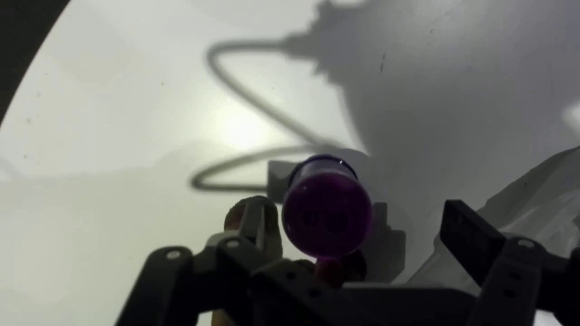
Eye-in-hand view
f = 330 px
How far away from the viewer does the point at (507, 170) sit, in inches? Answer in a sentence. Measured from the camera, the point at (507, 170) is 8.2 in away.
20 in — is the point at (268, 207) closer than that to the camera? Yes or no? Yes
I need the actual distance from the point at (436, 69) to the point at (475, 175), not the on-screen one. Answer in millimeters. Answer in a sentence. The segment joining the point at (436, 69) and the point at (475, 175) has a length of 71 mm.
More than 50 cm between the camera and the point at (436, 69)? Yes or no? No
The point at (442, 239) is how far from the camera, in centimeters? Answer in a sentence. The point at (442, 239) appears at a camera distance of 16.0 cm.
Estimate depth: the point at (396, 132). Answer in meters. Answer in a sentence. The point at (396, 132) is at a depth of 0.207 m.
